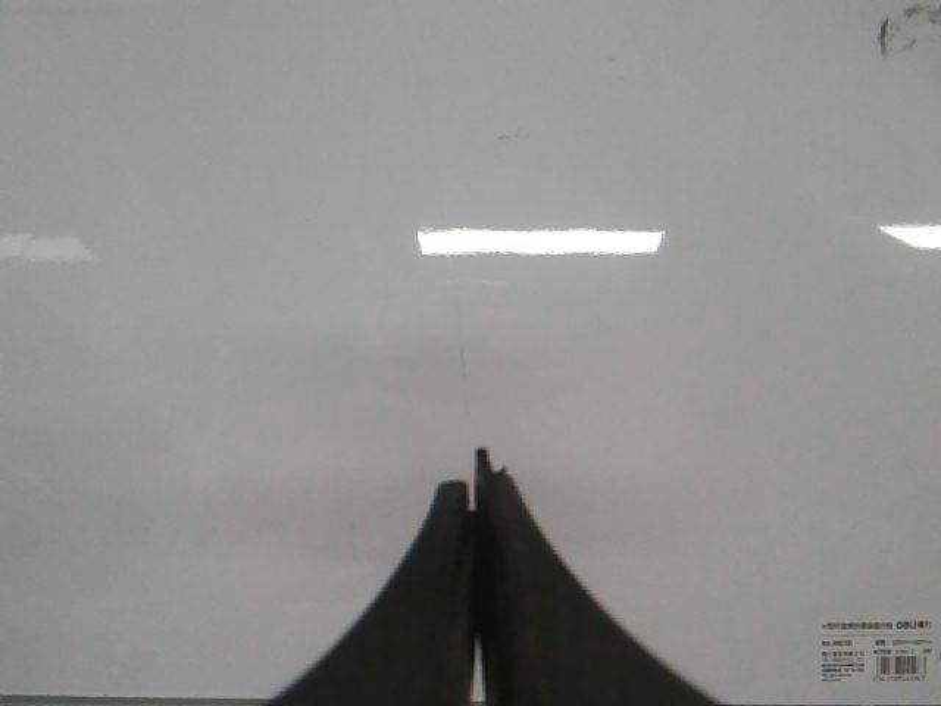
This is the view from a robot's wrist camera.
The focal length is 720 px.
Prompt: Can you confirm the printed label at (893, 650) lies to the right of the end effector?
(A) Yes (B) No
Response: (A) Yes

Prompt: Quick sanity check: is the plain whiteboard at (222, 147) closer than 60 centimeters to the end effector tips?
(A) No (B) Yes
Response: (B) Yes

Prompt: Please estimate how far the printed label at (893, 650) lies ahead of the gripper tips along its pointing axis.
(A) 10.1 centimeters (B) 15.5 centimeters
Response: (B) 15.5 centimeters

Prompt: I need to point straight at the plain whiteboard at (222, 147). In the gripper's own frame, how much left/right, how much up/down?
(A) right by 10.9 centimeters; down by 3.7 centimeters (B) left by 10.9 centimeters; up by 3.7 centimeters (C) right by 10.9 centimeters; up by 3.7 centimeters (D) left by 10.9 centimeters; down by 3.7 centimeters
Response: (B) left by 10.9 centimeters; up by 3.7 centimeters

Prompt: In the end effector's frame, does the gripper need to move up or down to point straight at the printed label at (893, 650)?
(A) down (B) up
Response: (A) down

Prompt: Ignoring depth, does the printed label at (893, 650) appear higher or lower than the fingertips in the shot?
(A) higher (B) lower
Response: (B) lower

